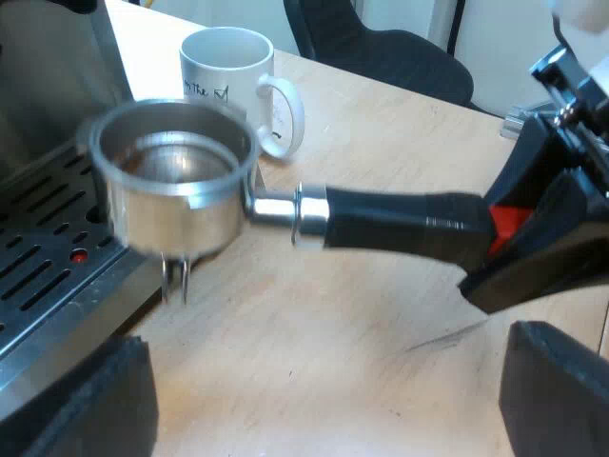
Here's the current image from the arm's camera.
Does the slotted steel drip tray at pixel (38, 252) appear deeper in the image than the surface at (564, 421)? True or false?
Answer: true
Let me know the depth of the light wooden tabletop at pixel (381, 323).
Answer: 0.414 m
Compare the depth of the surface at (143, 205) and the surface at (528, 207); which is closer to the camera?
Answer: the surface at (143, 205)
